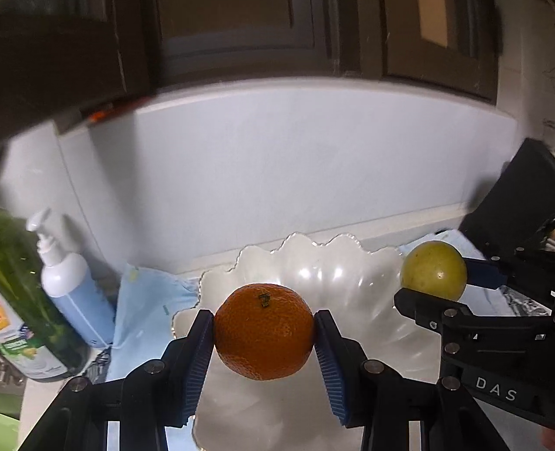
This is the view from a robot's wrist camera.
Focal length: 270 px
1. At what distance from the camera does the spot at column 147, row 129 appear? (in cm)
22.4 centimeters
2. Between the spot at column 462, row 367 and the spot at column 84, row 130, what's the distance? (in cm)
32.5 centimeters
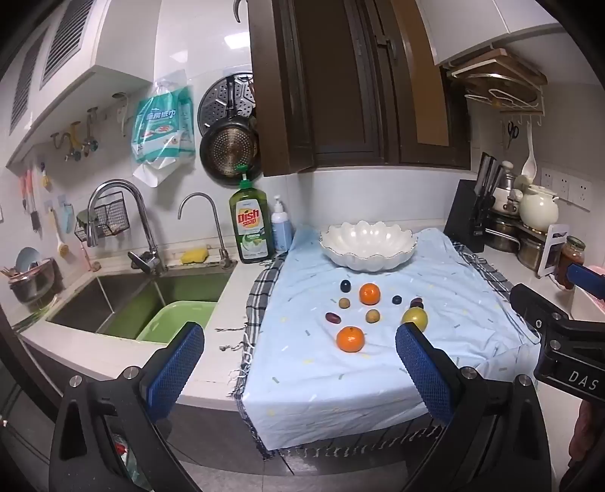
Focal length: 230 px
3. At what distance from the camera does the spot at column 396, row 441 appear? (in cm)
37.7 centimeters
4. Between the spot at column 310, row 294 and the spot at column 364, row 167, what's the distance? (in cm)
47.8 centimeters
